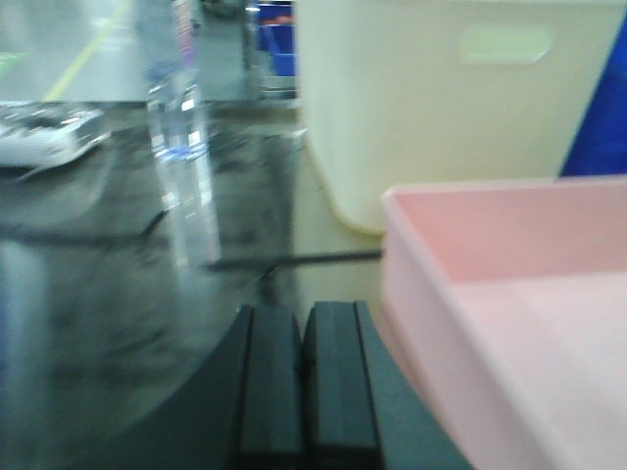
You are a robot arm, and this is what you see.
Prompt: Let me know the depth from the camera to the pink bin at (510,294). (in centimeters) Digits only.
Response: 40.5

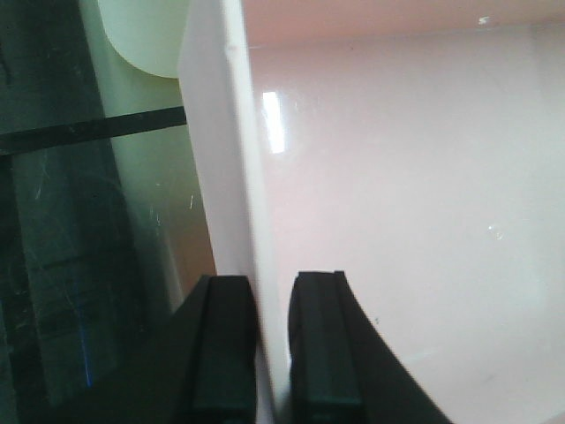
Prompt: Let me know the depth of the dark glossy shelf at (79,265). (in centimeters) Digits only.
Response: 27.5

